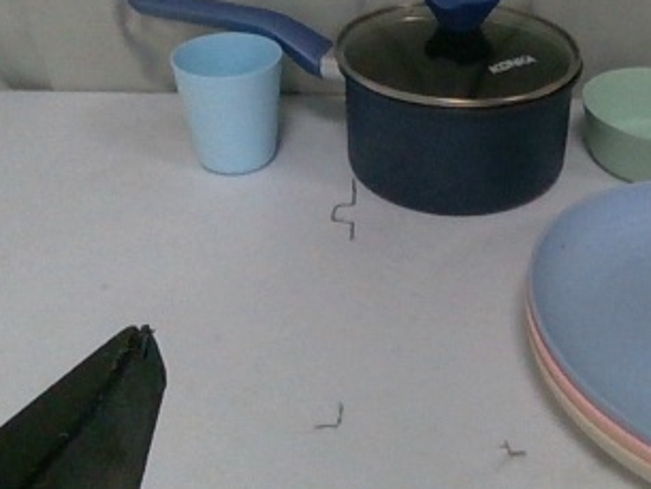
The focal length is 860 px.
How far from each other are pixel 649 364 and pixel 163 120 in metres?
0.420

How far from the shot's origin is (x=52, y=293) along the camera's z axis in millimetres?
521

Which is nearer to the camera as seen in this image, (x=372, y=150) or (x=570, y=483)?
(x=570, y=483)

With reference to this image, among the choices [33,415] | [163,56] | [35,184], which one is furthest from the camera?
[163,56]

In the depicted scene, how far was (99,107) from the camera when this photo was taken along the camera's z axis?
0.706m

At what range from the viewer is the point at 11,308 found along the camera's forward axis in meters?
0.513

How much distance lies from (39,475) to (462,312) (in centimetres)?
42.2

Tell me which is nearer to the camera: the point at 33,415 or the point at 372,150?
the point at 33,415

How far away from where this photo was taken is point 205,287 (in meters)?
0.517

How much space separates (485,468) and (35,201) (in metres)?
0.360

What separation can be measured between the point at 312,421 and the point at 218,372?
0.200 ft

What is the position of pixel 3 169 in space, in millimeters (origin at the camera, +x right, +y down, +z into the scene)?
(-229, -55, 632)

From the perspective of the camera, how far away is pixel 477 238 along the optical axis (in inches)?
21.53

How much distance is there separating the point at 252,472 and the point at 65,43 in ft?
1.369

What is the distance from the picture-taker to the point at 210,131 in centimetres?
59.3

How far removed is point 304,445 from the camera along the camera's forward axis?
41.9 cm

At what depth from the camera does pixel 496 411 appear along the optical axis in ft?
1.404

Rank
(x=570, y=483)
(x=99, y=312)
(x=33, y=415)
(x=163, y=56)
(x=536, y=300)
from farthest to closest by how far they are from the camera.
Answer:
(x=163, y=56)
(x=99, y=312)
(x=536, y=300)
(x=570, y=483)
(x=33, y=415)

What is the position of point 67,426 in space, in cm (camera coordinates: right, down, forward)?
(-2.4, 1.7, 8.5)

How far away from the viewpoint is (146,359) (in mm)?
101

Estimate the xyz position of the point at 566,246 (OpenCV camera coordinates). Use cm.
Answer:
(13.7, 0.1, 47.7)

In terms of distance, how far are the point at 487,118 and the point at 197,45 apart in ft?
0.722

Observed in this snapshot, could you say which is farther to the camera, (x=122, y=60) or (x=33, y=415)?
(x=122, y=60)
